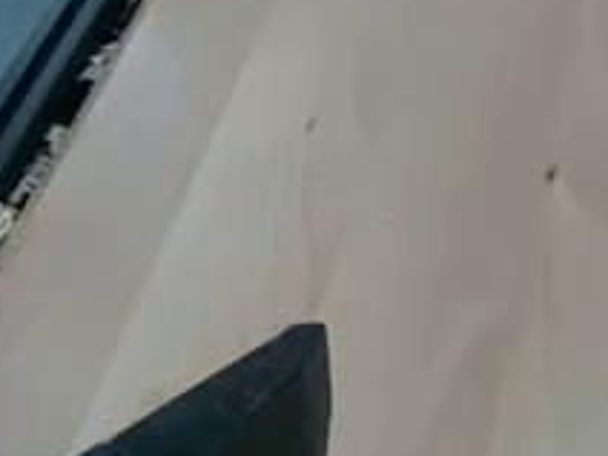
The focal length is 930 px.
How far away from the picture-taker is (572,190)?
8.99 inches

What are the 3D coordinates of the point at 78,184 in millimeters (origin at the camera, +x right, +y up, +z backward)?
(-61, 12, -276)

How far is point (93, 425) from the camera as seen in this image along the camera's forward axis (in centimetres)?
22.8

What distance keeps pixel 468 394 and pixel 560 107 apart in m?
0.09

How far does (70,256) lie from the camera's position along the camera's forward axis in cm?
26.1

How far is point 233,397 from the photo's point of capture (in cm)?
8.8

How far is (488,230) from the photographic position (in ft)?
0.75

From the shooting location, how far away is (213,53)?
29.6 centimetres

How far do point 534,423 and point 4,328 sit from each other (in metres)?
0.14

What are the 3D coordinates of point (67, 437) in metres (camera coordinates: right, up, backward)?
(-0.053, -0.048, -0.228)

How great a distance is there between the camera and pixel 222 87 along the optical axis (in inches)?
11.22

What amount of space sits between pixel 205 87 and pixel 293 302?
85mm

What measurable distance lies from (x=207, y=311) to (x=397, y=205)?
54 mm

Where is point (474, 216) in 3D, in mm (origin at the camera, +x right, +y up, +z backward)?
(43, 3, -232)

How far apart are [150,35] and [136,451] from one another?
0.25 m

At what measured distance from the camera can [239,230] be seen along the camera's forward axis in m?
0.25

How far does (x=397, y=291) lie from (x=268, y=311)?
0.03 meters

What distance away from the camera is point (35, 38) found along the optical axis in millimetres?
315
